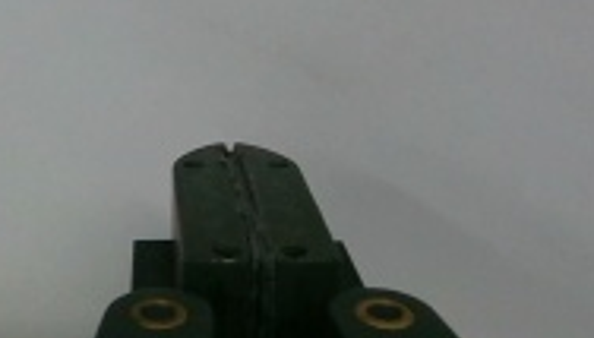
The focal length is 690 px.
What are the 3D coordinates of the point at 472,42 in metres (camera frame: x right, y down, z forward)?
(0.037, -0.028, 0.160)

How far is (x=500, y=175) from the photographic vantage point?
0.480 ft

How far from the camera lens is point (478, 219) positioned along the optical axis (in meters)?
0.141

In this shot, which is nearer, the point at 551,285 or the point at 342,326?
the point at 342,326

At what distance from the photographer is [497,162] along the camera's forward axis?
148mm

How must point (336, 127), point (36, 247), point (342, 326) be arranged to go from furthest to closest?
point (336, 127) > point (36, 247) > point (342, 326)

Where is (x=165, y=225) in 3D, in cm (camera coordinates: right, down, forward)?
(-2.6, 1.1, 13.1)

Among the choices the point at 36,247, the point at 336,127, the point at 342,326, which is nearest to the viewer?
the point at 342,326

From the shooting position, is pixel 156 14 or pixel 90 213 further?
pixel 156 14

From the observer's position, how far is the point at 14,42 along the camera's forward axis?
0.472 feet

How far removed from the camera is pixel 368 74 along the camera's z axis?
0.153 meters

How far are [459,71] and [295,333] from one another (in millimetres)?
94

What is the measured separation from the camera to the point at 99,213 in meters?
0.130

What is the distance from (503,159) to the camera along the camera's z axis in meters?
0.148

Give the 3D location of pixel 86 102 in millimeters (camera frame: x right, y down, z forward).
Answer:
(-44, -14, 140)

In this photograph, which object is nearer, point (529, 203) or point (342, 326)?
point (342, 326)

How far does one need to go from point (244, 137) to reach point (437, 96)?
42mm

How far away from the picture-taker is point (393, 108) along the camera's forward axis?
0.150 meters

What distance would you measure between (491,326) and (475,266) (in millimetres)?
11

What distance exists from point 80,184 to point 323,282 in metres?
0.071

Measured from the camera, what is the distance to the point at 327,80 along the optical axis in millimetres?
151

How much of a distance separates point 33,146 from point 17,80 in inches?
0.67
